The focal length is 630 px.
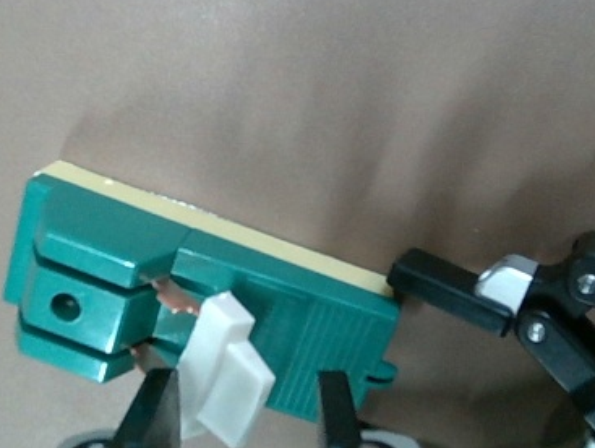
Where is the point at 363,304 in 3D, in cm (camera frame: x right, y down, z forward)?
(1.9, 2.3, 18.2)

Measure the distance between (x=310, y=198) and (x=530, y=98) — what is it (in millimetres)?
73

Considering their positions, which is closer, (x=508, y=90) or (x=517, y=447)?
(x=508, y=90)

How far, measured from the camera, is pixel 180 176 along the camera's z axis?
0.667 ft

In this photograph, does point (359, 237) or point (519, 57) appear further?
point (359, 237)

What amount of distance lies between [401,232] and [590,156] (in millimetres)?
61

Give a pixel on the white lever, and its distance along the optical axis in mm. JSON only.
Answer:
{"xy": [226, 367], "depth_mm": 161}

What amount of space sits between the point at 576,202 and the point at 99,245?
0.142m

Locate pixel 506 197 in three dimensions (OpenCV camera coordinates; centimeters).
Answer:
(6.5, -0.8, 19.6)

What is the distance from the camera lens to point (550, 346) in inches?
6.64

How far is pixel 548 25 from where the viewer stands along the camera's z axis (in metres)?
0.179

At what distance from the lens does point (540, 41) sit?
18.1 cm

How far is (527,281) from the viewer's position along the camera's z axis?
0.566 ft

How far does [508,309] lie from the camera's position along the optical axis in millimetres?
175

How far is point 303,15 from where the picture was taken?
184mm

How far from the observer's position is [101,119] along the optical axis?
0.199m

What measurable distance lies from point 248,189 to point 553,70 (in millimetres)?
99

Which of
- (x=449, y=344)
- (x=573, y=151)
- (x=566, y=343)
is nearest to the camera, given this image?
(x=566, y=343)
